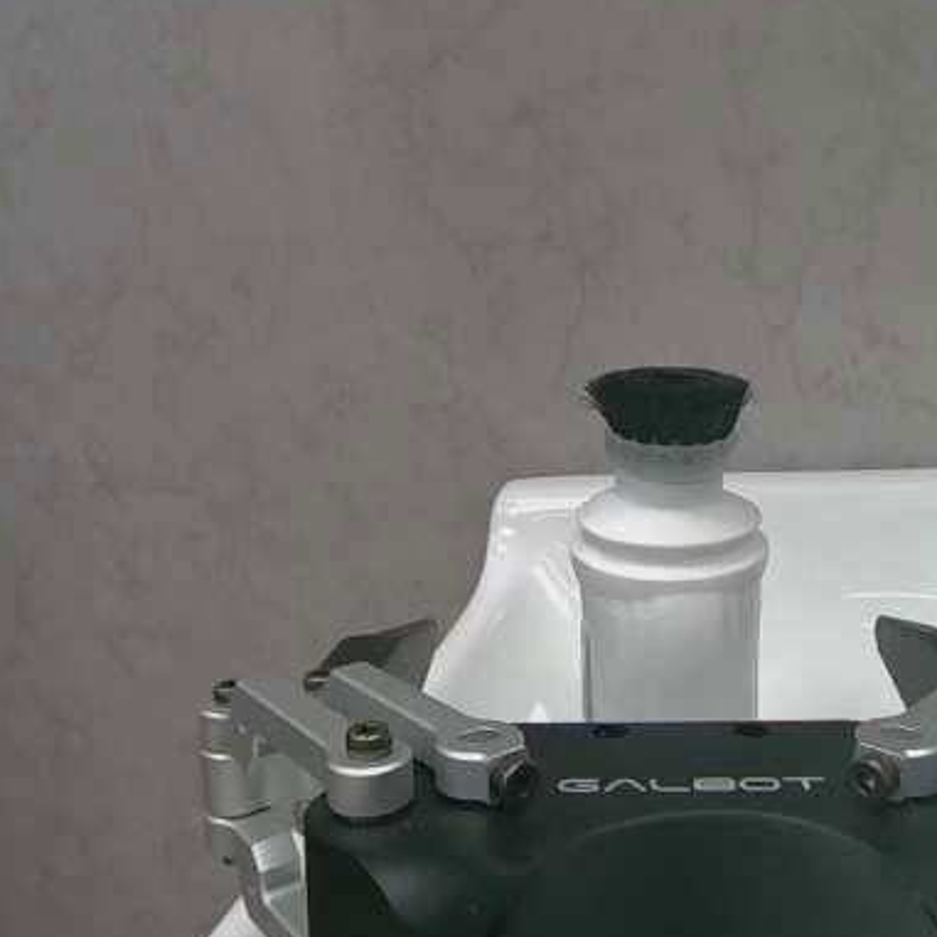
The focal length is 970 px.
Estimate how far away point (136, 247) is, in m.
0.41
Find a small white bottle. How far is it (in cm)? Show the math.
Pixel: (670, 584)
Opposite edges: (571, 543), (766, 543)
Size in pixels = 766 - 571 = 195 px
True size ≈ 3.9 cm
Depth = focal length × true size / size in pixels = 970 × 3.9 / 195 = 19.4 cm
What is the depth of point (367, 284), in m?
0.39
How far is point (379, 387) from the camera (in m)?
0.40
